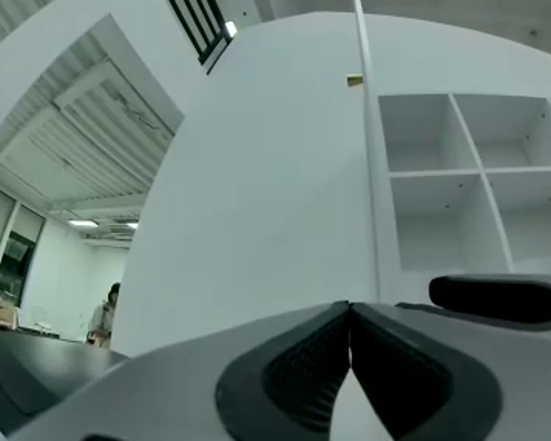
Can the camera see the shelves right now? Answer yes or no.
yes
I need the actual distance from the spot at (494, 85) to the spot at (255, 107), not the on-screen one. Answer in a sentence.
They're about 133.4 centimetres apart.
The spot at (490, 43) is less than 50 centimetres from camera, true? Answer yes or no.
no
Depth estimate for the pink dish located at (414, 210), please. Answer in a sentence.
I can't see the pink dish here.
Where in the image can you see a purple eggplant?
I don't see the purple eggplant anywhere in the frame.
